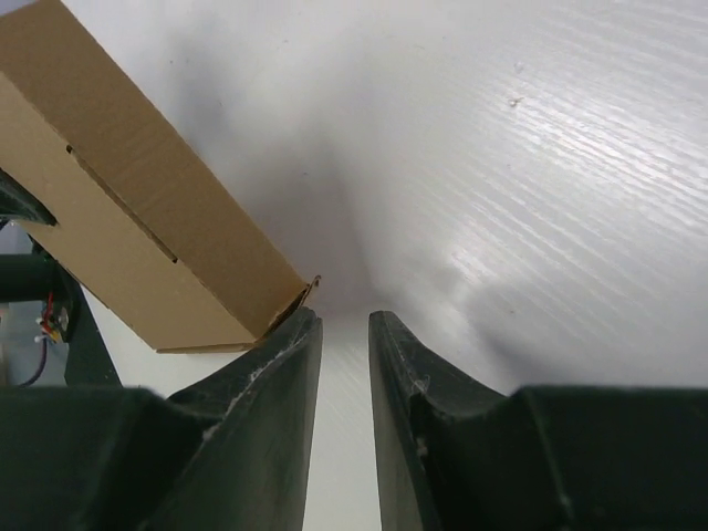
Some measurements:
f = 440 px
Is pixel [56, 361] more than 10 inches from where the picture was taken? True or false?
true
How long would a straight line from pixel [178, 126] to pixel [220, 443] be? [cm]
34.1 centimeters
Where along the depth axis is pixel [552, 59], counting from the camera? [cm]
15.1 centimeters
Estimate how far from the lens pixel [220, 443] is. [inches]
1.8 inches
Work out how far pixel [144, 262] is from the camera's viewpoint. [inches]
7.0 inches
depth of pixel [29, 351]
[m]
0.703 meters
